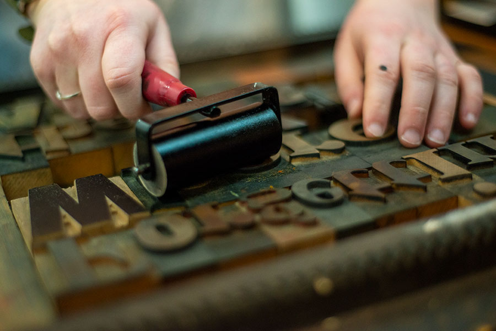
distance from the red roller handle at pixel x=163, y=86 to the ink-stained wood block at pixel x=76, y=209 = 0.115 m.
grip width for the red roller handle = 0.023 m.
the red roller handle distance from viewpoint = 0.504 m.
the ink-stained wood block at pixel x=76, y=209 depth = 0.438 m.
